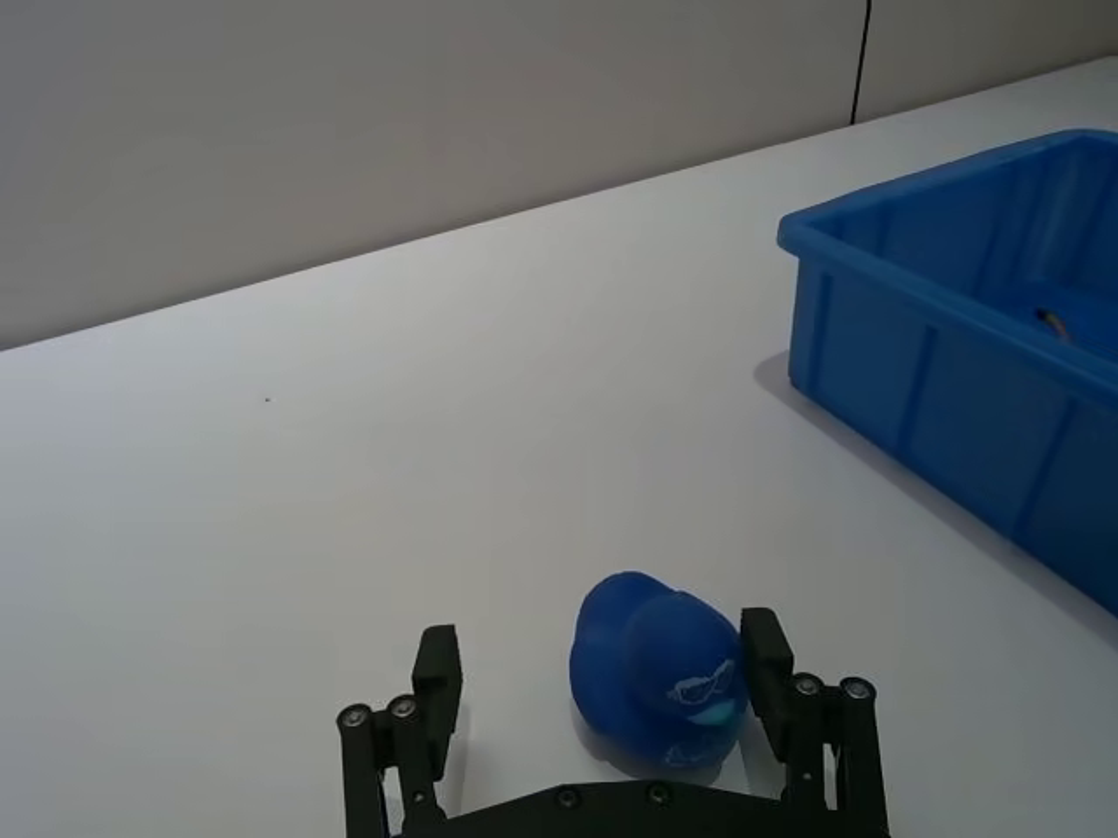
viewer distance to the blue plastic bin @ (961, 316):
196 mm
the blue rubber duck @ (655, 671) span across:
44 mm
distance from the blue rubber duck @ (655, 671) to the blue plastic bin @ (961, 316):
134 mm
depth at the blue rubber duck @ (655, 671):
150 mm
